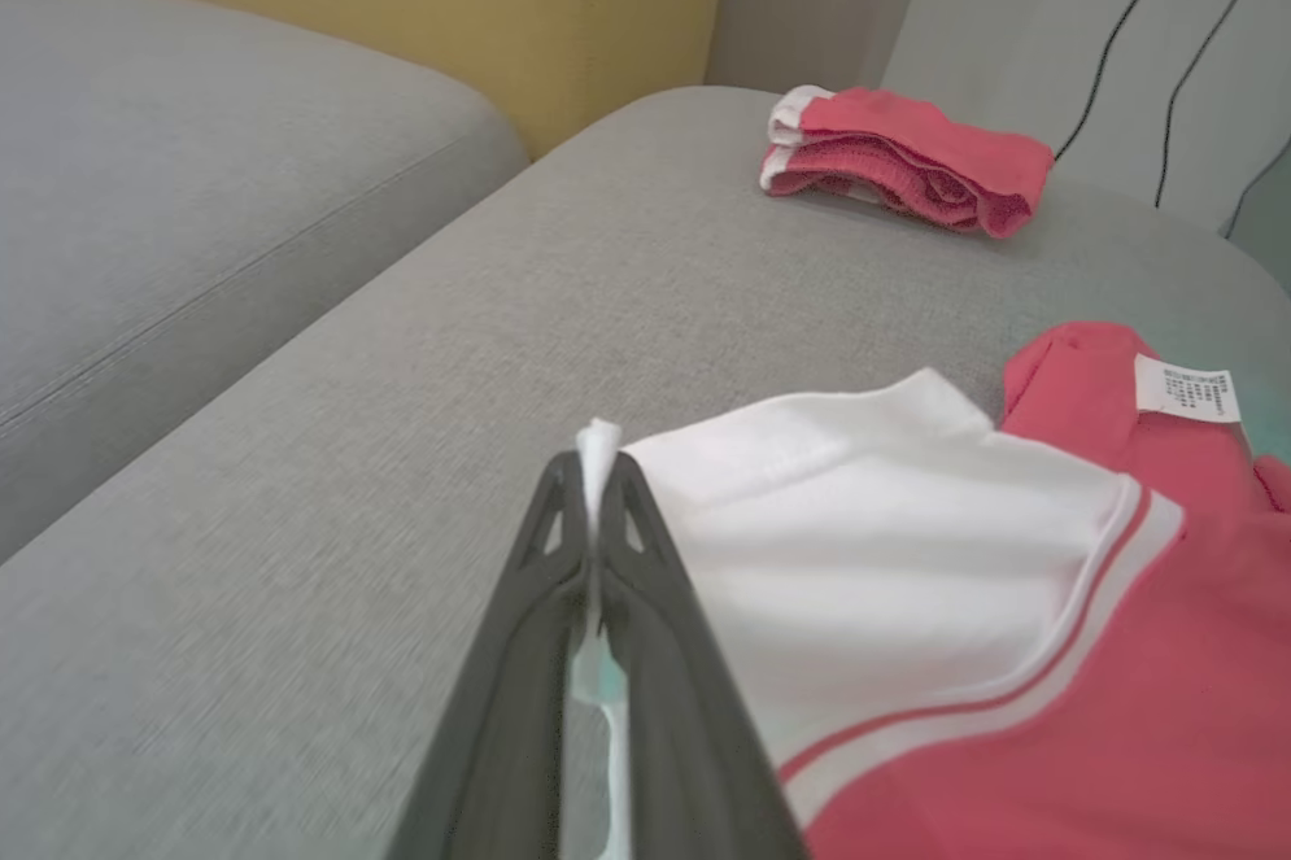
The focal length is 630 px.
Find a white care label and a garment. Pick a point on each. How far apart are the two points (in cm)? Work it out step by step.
White care label: at (1180, 391), depth ≈ 21.9 cm
Garment: at (868, 144), depth ≈ 33.3 cm
Difference in the image plane ≈ 15.1 cm
Depth difference = 33.3 − 21.9 = 11.4 cm
Distance = √(difference in the image plane² + depth difference²) = √(15.1² + 11.4²) = 18.9 cm
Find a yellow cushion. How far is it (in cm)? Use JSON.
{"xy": [557, 14], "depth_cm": 53.8}
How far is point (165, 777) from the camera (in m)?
0.157
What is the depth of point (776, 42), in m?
0.724
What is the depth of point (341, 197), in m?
0.426
